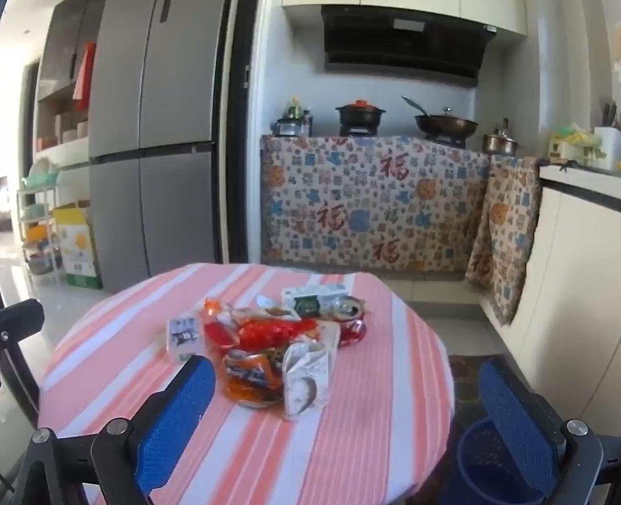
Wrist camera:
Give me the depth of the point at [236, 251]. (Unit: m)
approximately 1.32 m
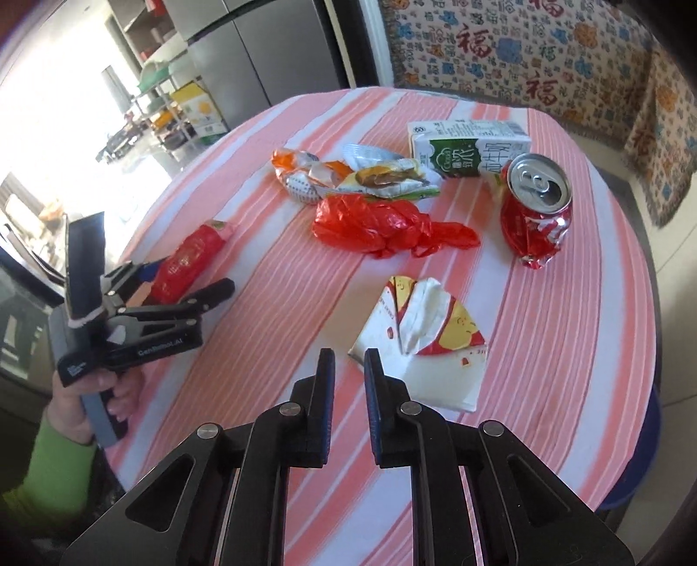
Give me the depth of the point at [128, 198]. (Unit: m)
approximately 2.01 m
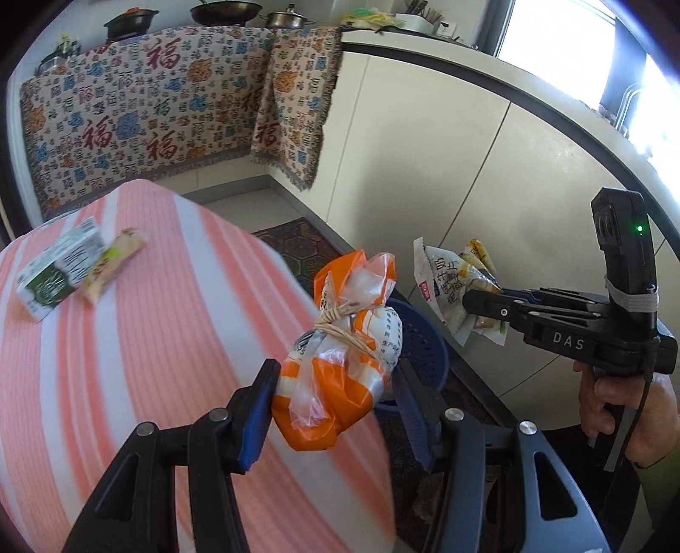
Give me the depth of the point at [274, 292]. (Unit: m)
approximately 0.23 m
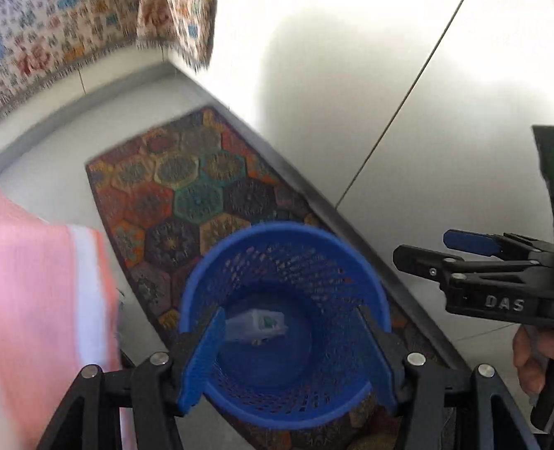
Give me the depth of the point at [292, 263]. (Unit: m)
approximately 0.40 m
